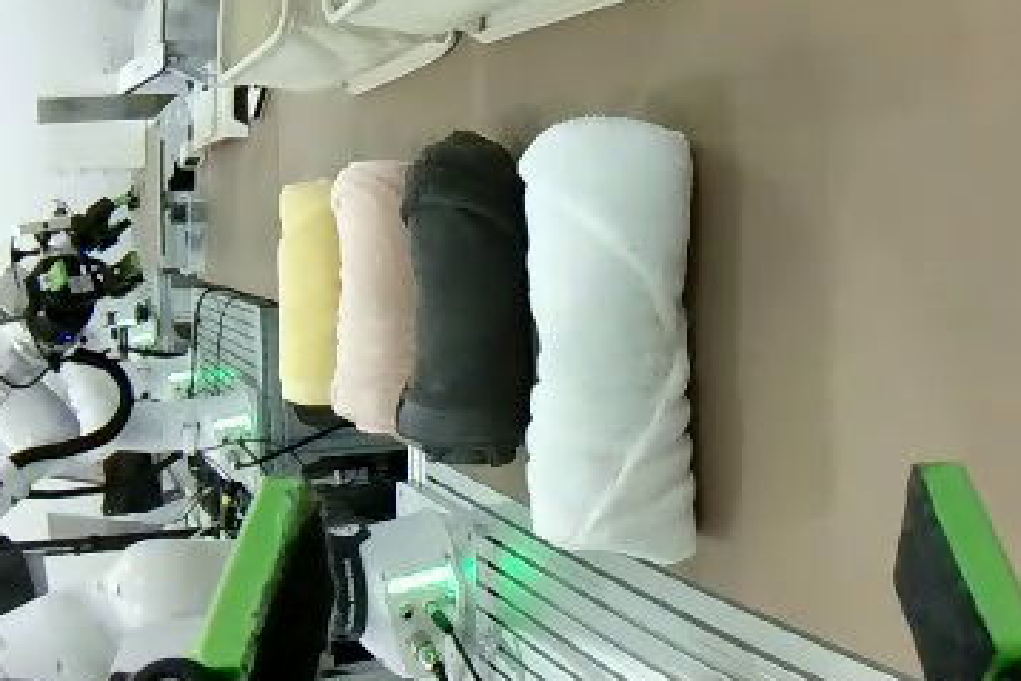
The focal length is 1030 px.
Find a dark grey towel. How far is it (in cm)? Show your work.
Pixel: (466, 403)
Edge pixels: (463, 463), (471, 135)
Size in the image = √((471 - 463)² + (463 - 135)²) = 328 px
Real size ≈ 20.8 cm
Depth = focal length × real size / size in the image = 1030 × 20.8 / 328 = 65.3 cm
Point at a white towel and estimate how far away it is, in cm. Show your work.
Pixel: (611, 485)
Edge pixels: (605, 118), (609, 551)
Size in the image = √((609 - 605)² + (551 - 118)²) = 433 px
Real size ≈ 20.7 cm
Depth = focal length × real size / size in the image = 1030 × 20.7 / 433 = 49.2 cm
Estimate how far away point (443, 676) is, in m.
1.06
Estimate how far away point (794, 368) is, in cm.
45.5
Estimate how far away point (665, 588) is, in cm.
79.6
